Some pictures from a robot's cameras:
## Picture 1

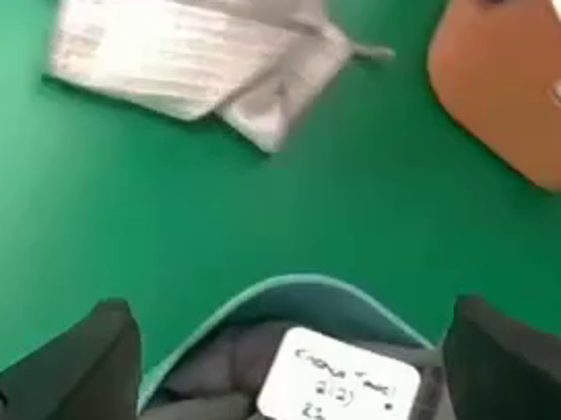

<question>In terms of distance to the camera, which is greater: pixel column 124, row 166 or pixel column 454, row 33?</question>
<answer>Pixel column 454, row 33</answer>
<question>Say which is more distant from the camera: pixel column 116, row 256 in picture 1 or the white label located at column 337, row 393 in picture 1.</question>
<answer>Pixel column 116, row 256 in picture 1</answer>
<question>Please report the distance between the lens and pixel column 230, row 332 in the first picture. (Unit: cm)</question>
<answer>26.8 cm</answer>
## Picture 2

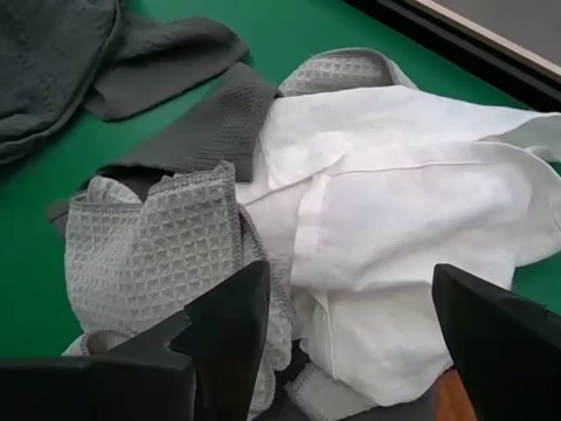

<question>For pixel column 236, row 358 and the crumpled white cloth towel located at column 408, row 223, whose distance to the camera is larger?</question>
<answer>The crumpled white cloth towel located at column 408, row 223</answer>
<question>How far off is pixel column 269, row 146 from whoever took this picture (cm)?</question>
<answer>23.8 cm</answer>
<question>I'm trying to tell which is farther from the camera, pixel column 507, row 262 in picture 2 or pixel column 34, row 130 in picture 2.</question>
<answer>Pixel column 34, row 130 in picture 2</answer>
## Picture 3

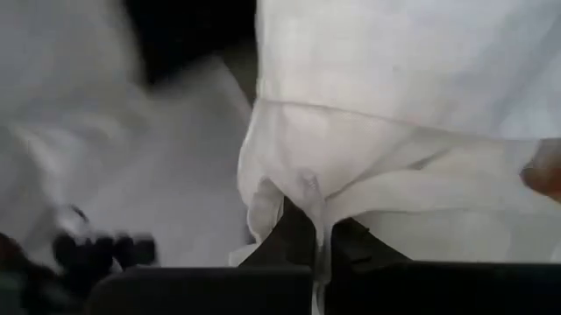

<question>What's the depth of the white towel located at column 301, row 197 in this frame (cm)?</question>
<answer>10.1 cm</answer>
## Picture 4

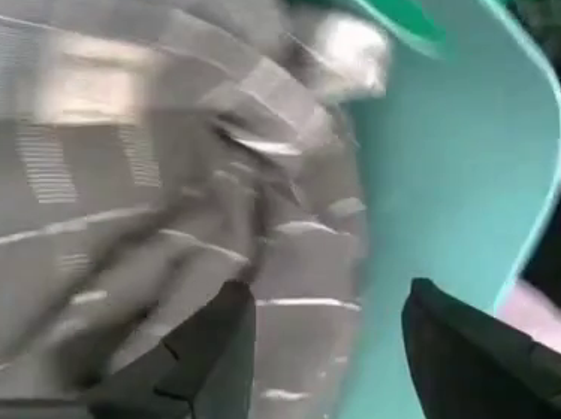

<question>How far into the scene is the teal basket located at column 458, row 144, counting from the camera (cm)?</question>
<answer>20.4 cm</answer>
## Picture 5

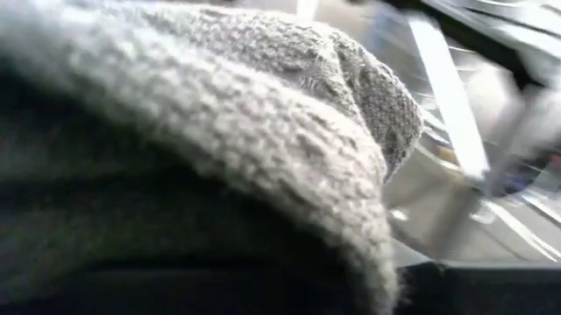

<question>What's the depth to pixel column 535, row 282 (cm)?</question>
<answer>3.4 cm</answer>
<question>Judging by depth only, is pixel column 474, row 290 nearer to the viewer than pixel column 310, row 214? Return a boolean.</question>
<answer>True</answer>
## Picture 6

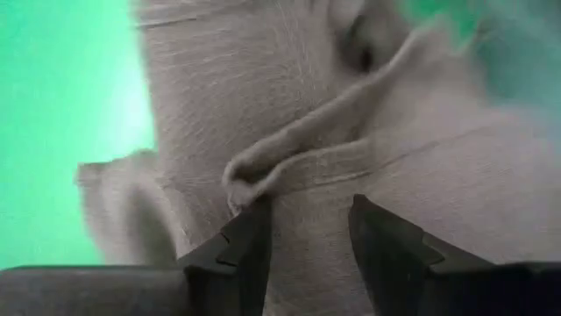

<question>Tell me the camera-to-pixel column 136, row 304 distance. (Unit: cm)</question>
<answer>3.7 cm</answer>
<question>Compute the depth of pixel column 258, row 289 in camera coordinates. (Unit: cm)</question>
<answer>7.7 cm</answer>
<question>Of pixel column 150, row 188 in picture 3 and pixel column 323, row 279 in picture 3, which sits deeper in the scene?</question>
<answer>Pixel column 150, row 188 in picture 3</answer>
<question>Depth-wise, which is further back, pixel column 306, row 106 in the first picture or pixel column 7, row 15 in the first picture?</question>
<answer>Pixel column 306, row 106 in the first picture</answer>
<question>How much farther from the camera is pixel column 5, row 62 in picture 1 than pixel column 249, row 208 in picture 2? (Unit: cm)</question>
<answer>10.4 cm</answer>
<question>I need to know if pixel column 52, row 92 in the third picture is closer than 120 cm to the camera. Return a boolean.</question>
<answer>True</answer>
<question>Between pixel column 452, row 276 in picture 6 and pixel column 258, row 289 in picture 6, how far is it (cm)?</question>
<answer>4.8 cm</answer>
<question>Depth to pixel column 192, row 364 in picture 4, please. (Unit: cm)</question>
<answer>6.6 cm</answer>
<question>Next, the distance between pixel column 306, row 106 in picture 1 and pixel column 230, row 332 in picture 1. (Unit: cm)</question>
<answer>19.2 cm</answer>
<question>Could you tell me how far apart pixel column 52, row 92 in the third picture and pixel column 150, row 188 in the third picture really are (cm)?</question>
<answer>24.9 cm</answer>
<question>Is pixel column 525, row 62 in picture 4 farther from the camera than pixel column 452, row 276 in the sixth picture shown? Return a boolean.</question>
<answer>True</answer>
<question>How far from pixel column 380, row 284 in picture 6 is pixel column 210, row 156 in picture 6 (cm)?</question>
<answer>7.4 cm</answer>
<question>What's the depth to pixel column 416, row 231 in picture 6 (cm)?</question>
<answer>7.4 cm</answer>
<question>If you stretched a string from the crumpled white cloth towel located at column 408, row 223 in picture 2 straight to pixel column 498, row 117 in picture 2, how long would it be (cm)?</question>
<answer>9.6 cm</answer>
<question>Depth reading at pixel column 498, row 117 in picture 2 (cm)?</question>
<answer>21.6 cm</answer>
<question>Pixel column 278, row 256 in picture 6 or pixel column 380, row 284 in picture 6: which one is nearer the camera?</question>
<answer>Pixel column 380, row 284 in picture 6</answer>
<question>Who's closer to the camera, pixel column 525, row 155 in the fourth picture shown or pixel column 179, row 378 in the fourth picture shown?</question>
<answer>Pixel column 179, row 378 in the fourth picture shown</answer>
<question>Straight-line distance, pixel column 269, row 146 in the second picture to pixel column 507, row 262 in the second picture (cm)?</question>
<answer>15.4 cm</answer>
